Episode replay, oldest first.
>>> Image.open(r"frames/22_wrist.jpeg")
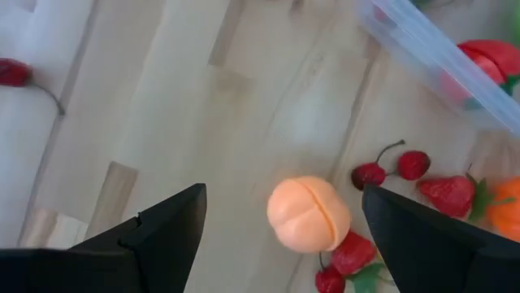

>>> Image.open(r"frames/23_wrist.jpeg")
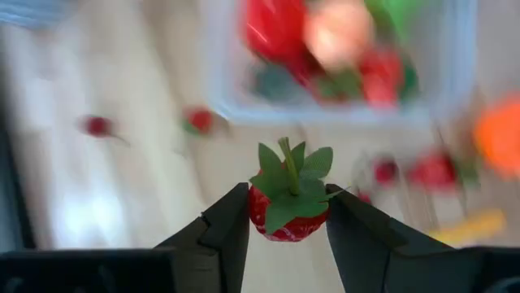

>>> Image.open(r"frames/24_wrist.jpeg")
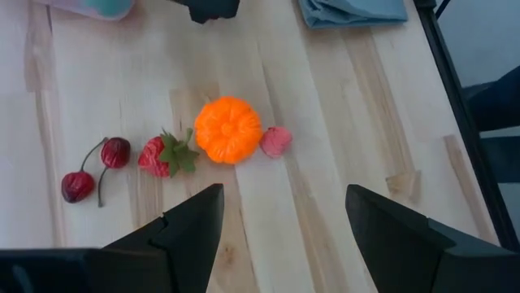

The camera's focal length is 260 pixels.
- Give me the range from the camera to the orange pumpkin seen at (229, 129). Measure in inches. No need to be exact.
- The camera is separated from the orange pumpkin seen at (229, 129) by 8 in.
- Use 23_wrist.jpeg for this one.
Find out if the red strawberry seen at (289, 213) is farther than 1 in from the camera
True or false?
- true
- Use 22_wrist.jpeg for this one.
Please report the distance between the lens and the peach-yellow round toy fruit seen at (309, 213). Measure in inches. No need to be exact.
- The distance from the camera to the peach-yellow round toy fruit seen at (309, 213) is 6 in.
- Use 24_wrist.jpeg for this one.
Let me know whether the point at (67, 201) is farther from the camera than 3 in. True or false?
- true
